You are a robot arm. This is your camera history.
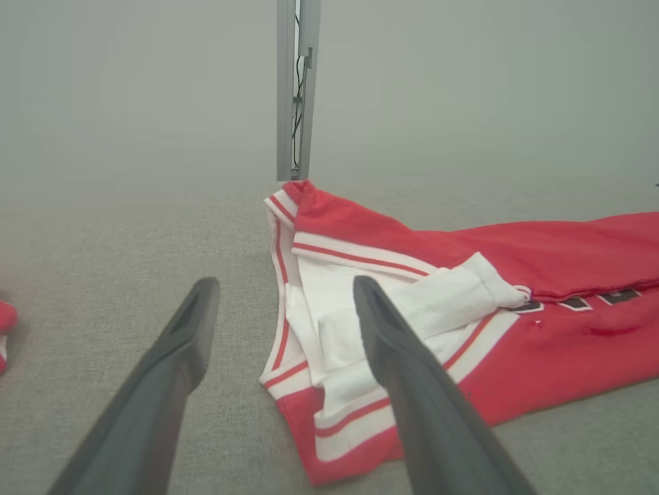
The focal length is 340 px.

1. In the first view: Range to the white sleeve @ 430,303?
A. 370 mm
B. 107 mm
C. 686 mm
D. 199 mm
D.
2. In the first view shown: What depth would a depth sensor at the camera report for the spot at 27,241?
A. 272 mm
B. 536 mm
A.
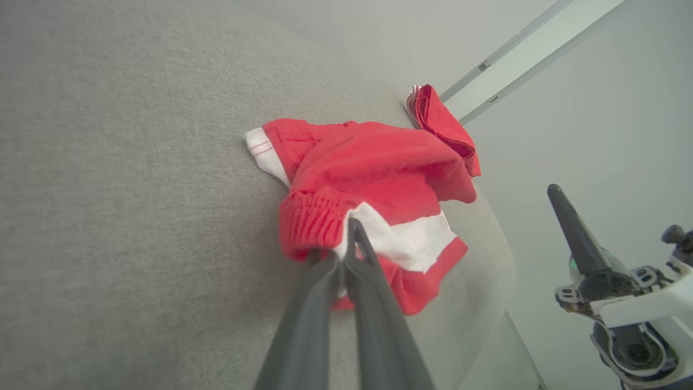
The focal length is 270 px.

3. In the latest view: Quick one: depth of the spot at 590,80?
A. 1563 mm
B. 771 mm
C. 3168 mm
B.
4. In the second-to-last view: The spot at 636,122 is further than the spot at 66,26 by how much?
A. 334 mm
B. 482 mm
A.
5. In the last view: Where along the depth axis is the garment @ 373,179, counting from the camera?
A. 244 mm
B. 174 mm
B.
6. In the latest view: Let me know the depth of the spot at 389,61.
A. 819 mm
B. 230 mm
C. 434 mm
A.
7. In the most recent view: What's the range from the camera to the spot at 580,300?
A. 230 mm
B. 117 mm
A.
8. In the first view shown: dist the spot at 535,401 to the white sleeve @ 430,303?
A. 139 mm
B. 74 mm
B.
